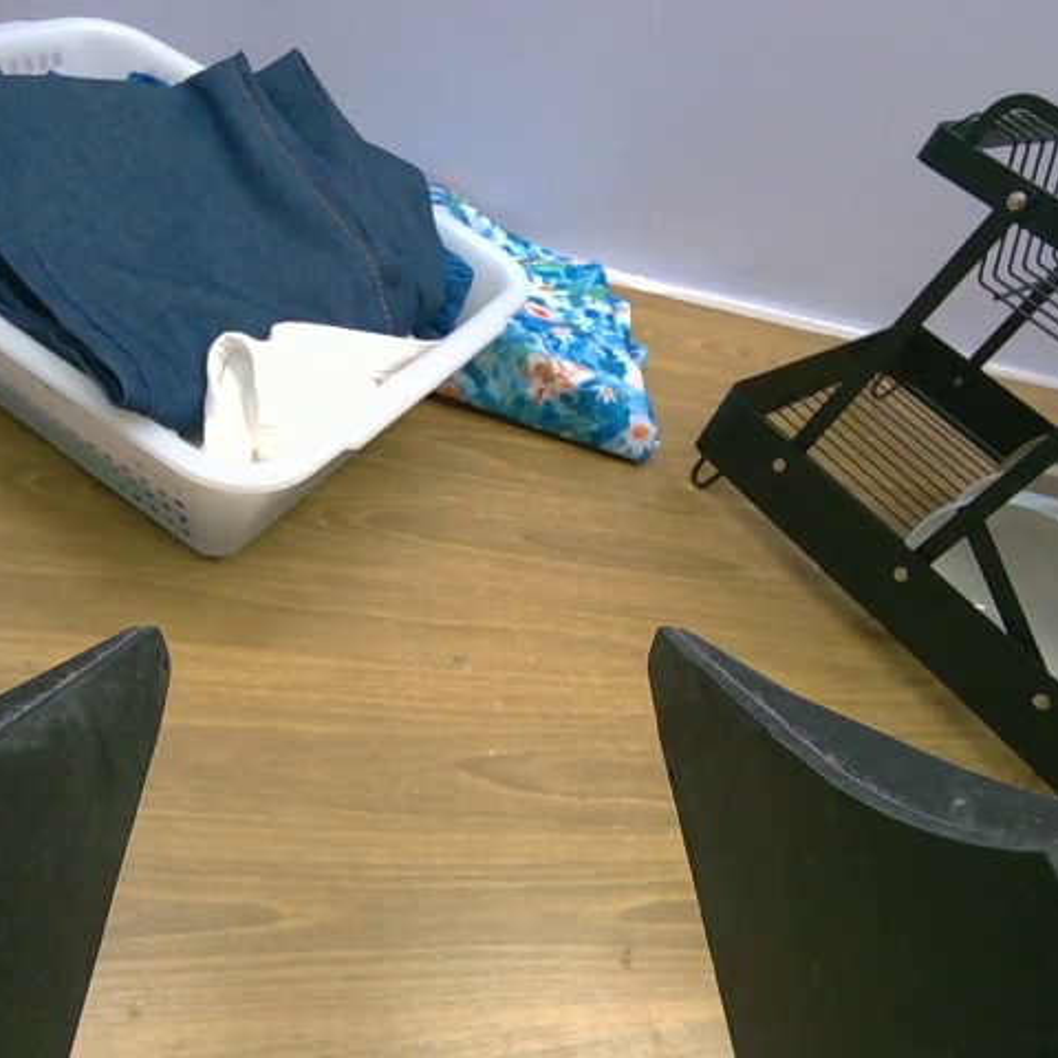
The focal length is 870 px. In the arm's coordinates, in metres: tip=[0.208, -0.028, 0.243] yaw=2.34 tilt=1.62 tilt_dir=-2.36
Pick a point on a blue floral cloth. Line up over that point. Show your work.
Blue floral cloth: pixel (560, 373)
Going straight down, the gripper lands at: (246, 1006)
Offset right in the picture ≈ 0.136 m
Offset up in the picture ≈ 0.356 m
Picture right, in the arm's axes = (cos(yaw), sin(yaw)) = (cos(2.34), sin(2.34)) = (-0.696, 0.718)
Picture up, in the arm's axes = (-sin(yaw), cos(yaw)) = (-0.718, -0.696)
Move = offset right × picture right + offset up × picture up = 0.136 × (-0.696, 0.718) + 0.356 × (-0.718, -0.696) = (-0.350, -0.150) m
Target = tip + move = (0.208, -0.028) + (-0.350, -0.150) = (-0.142, -0.178) m
Length of the move = √((-0.350)² + (-0.150)²) = 0.381 m
Lined up to begin with (within 0.02 m)? 0.381 ≥ 0.02, so no
